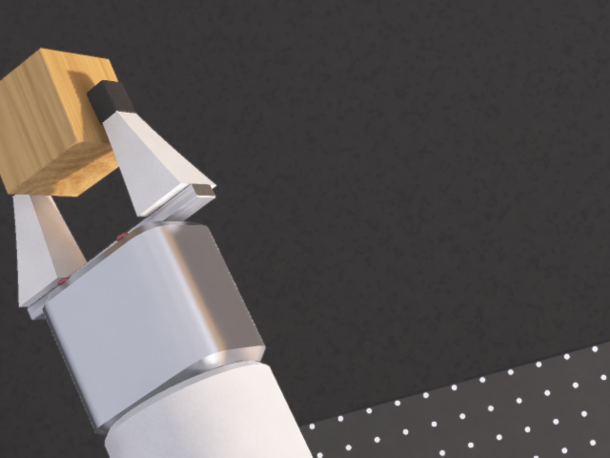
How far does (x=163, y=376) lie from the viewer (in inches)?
19.75

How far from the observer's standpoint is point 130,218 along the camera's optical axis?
1549 mm

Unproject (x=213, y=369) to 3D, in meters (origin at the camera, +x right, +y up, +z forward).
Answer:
(-0.033, -0.051, 0.499)

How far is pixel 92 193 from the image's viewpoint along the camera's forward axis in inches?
61.18

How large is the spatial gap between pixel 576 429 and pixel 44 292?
0.47 m

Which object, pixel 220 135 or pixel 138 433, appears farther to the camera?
pixel 220 135

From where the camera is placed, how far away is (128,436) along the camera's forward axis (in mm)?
495

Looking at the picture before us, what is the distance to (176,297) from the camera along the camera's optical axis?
502mm

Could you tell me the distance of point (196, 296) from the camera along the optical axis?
50.4 cm

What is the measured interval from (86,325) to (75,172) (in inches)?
2.69

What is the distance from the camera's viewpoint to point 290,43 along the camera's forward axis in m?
1.58

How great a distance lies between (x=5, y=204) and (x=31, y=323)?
5.48 inches

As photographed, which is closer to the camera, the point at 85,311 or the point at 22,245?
the point at 85,311

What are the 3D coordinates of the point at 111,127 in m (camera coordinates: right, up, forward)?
(-0.075, 0.039, 0.535)

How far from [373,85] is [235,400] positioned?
1.11 meters

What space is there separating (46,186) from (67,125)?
37mm

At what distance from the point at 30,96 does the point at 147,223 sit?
73 mm

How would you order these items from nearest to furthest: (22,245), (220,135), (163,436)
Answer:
(163,436)
(22,245)
(220,135)

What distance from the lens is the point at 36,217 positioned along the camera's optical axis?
0.55m

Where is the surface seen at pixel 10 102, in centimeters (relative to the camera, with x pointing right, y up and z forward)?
(-11.6, 5.0, 54.3)

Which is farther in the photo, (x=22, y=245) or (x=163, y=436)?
(x=22, y=245)

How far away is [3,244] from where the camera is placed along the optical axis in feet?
5.06

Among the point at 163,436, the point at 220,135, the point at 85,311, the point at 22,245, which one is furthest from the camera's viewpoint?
the point at 220,135
